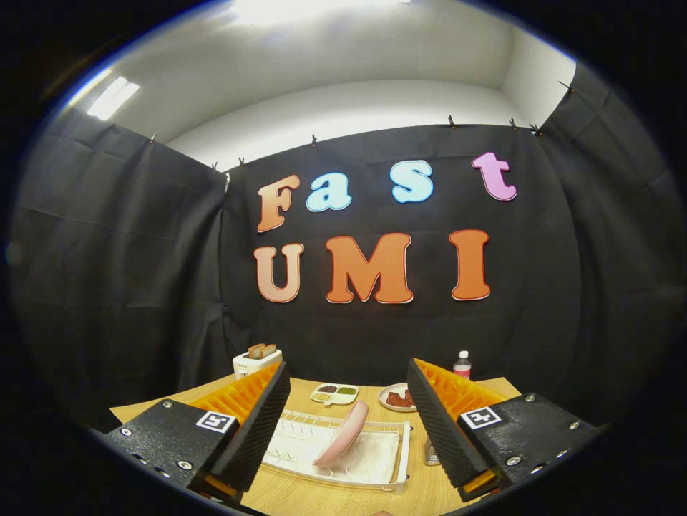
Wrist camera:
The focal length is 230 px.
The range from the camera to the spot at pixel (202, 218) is 1.086 m.
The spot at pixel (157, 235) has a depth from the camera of 0.829 m.
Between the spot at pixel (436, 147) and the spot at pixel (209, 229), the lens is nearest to the spot at pixel (436, 147).
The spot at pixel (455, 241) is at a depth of 0.812 m.
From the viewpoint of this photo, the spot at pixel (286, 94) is 1.814 m away.
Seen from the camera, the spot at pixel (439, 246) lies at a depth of 0.827 m.
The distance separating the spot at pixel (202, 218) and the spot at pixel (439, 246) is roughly 1.167 m.
